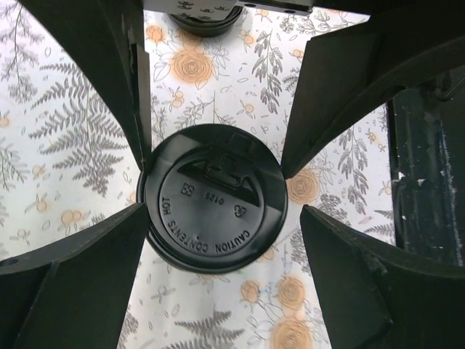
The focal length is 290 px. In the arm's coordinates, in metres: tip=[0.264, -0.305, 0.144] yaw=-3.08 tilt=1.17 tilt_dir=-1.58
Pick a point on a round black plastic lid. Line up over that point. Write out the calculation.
Round black plastic lid: pixel (213, 193)
Spot straight below the gripper: (222, 213)
Error right in the image ≈ -0.005 m
Error up in the image ≈ 0.011 m
Image right, in the arm's axes = (cos(yaw), sin(yaw)) = (cos(-3.08), sin(-3.08)) = (-0.998, -0.062)
Image up, in the arm's axes = (-sin(yaw), cos(yaw)) = (0.062, -0.998)
Move = error right * image right + error up * image up = -0.005 * (-0.998, -0.062) + 0.011 * (0.062, -0.998) = (0.006, -0.011) m
New position = tip + move = (0.264, -0.305) + (0.006, -0.011) = (0.270, -0.316) m
Length of the move = sqrt(0.006^2 + (-0.011)^2) = 0.013 m
Already lined up (within 0.02 m)? 0.013 < 0.02, so yes
